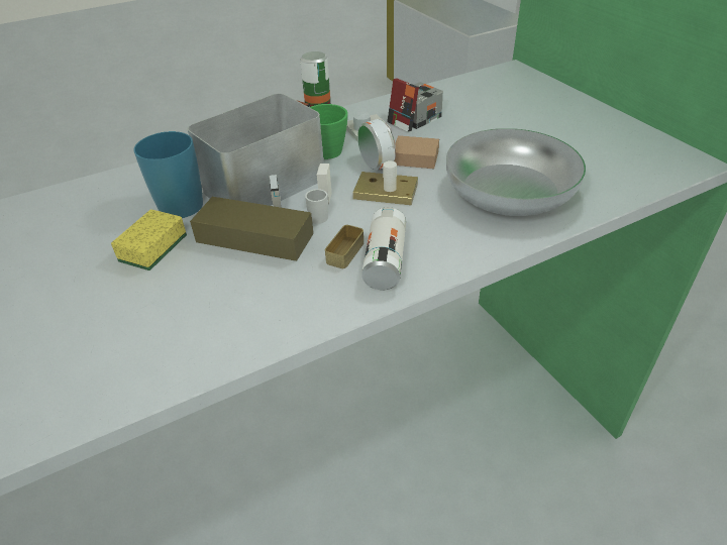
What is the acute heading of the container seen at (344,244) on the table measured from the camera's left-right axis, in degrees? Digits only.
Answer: 65
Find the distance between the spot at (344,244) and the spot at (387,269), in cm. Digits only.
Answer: 12.9
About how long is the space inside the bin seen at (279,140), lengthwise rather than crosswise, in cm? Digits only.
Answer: 18.6
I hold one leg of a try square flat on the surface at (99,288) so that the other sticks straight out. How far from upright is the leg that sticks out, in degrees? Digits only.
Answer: 0
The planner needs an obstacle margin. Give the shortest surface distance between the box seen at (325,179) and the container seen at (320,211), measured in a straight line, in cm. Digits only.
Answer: 2.0
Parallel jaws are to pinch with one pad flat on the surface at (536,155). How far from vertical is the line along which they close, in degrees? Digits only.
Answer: 50
